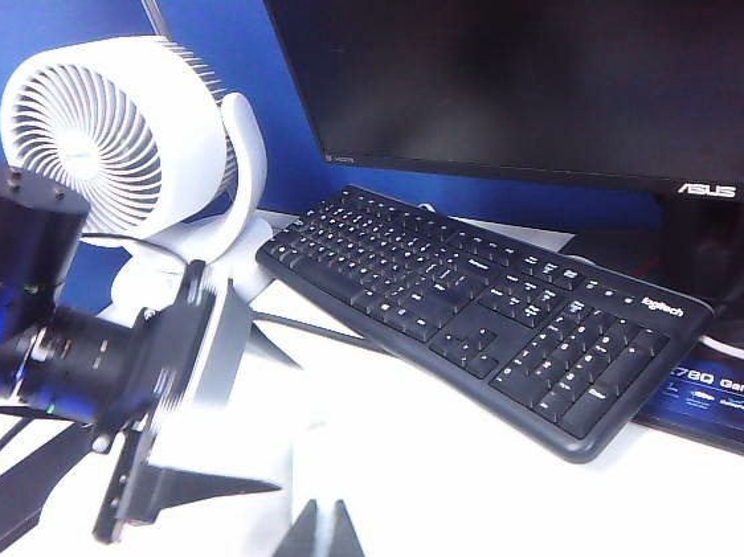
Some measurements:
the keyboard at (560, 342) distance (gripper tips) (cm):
36.8
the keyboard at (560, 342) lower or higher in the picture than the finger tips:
higher
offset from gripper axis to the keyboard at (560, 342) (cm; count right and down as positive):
(13.3, 18.9)
